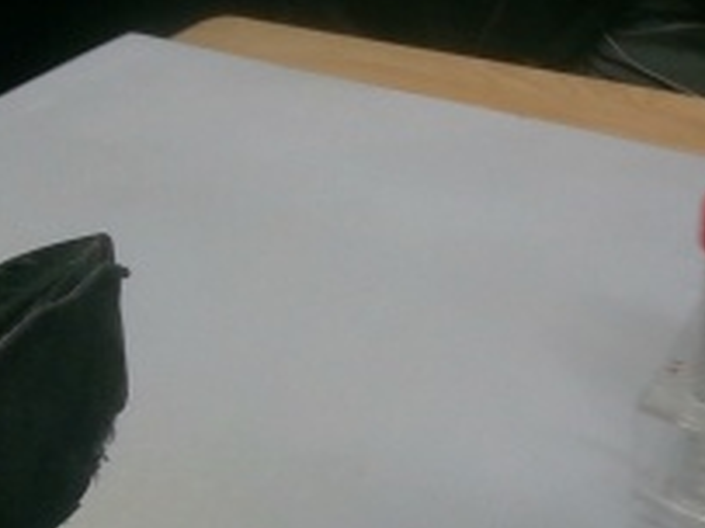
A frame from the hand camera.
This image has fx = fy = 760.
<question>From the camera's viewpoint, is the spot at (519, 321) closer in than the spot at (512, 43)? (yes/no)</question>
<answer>Yes.</answer>
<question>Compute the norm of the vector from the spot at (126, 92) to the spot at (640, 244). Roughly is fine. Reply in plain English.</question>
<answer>From the spot at (126, 92) to the spot at (640, 244) it is 40 centimeters.</answer>
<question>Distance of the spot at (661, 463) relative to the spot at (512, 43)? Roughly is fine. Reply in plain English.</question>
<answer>A string stretched from the spot at (512, 43) to the spot at (661, 463) would measure 154 centimeters.</answer>
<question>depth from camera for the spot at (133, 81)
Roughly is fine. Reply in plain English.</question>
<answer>In this image, the depth of the spot at (133, 81) is roughly 59 centimeters.</answer>
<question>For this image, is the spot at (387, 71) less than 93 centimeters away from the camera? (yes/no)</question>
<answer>Yes.</answer>
